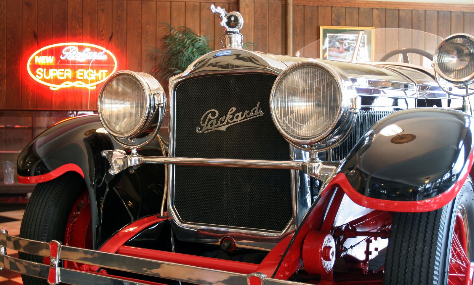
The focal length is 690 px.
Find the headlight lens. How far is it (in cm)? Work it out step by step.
Position in the image: (312, 103)
Opposite edges: (271, 111), (355, 95)
Size in the image = sqrt((355 - 271)**2 + (111 - 95)**2) = 86 px
Physical size ~ 28.7 cm
Depth = focal length * physical size / size in the image = 690 * 28.7 / 86 = 230.3 cm
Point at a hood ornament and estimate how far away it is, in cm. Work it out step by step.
Position in the image: (230, 27)
Opposite edges: (222, 8), (237, 48)
Size in the image = sqrt((237 - 222)**2 + (48 - 8)**2) = 43 px
Physical size ~ 17.2 cm
Depth = focal length * physical size / size in the image = 690 * 17.2 / 43 = 276.0 cm
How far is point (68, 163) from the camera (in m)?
2.820
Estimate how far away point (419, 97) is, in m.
3.026
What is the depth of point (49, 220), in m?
2.807
